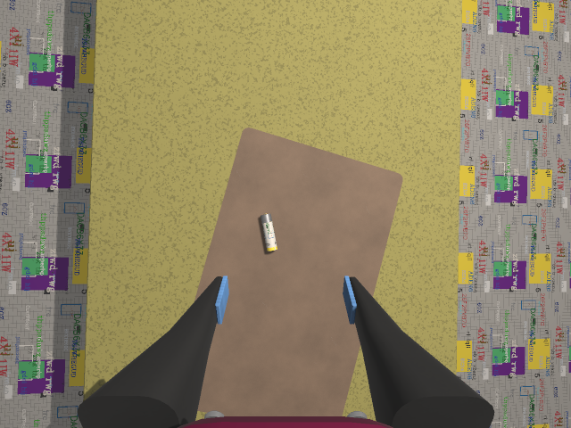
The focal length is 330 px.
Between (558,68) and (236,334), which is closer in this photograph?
(236,334)

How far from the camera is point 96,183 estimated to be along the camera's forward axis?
0.43 m

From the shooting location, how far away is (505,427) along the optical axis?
1.37m

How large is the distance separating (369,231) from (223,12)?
1.205 feet

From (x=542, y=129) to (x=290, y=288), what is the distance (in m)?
1.52

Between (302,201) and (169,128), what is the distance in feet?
0.67

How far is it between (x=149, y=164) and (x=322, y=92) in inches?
10.22

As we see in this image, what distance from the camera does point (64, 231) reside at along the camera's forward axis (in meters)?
1.17

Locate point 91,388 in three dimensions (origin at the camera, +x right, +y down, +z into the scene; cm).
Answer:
(-25.2, 22.6, 42.7)

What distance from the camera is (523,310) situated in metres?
1.38

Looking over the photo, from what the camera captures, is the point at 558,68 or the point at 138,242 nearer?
the point at 138,242

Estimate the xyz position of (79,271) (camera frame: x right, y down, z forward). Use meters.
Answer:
(-0.730, 0.204, 1.169)

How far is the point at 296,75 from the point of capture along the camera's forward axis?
46.5 centimetres

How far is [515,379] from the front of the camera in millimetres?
1375

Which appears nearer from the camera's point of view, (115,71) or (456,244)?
(115,71)

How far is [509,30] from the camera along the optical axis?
1391mm

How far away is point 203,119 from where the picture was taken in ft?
1.47
